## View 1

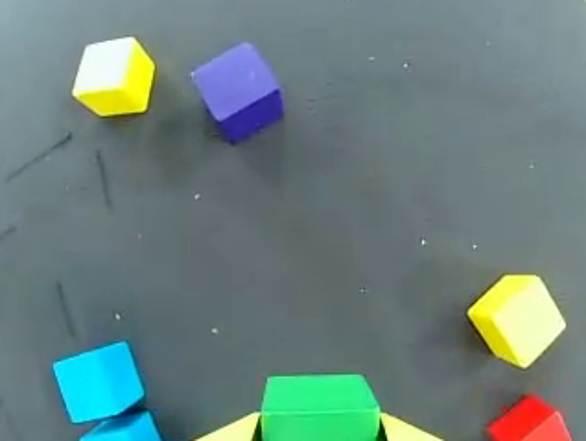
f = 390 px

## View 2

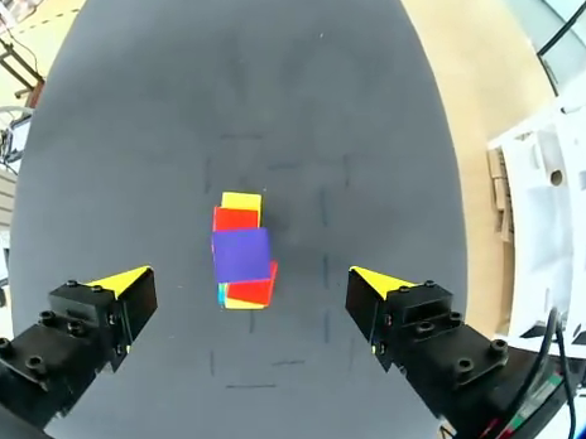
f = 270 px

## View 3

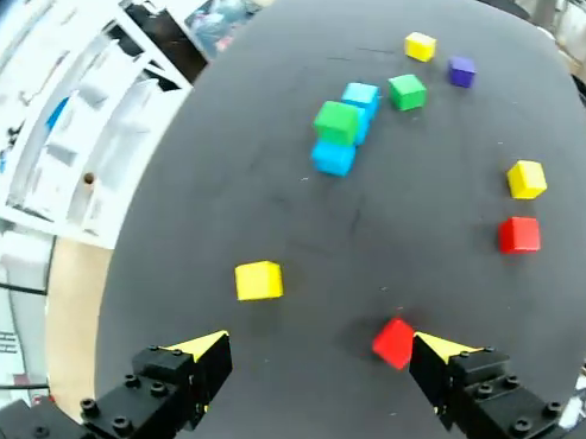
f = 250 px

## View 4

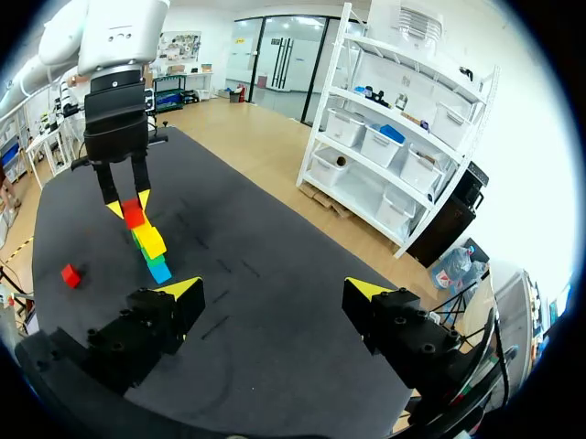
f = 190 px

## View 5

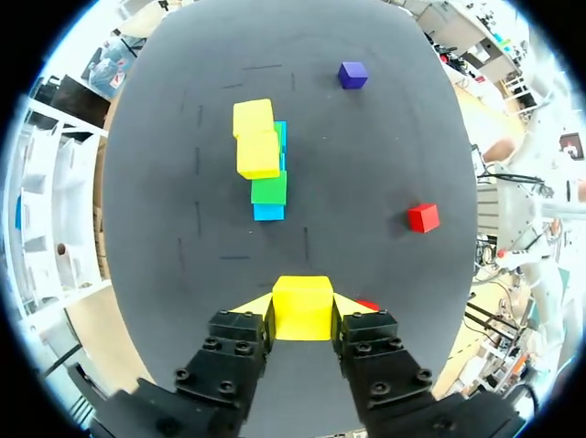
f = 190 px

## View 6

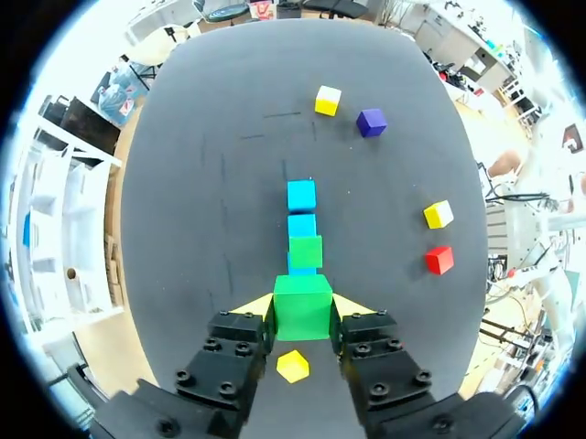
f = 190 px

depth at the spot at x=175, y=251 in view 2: 28 cm
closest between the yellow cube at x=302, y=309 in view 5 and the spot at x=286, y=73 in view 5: The yellow cube at x=302, y=309 in view 5
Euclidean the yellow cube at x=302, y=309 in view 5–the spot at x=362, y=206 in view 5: 17 cm
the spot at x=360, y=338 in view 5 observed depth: 7 cm
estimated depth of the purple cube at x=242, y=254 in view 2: 16 cm
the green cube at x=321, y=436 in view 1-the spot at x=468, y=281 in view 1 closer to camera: The green cube at x=321, y=436 in view 1
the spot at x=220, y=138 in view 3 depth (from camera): 32 cm
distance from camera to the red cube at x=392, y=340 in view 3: 16 cm
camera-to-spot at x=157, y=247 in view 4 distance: 23 cm
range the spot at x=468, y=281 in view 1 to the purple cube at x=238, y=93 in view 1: 14 cm
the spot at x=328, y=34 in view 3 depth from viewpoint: 34 cm
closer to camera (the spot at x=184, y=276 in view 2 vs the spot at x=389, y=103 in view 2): The spot at x=184, y=276 in view 2
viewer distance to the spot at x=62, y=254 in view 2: 25 cm
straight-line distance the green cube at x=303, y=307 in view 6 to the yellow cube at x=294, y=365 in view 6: 16 cm
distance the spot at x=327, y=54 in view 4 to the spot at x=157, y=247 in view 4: 333 cm
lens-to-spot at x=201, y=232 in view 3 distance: 28 cm
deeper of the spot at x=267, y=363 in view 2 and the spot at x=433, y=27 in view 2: The spot at x=433, y=27 in view 2
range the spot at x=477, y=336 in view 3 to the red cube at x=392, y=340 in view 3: 9 cm
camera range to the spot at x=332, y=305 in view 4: 31 cm
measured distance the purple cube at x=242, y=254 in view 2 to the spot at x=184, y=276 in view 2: 15 cm
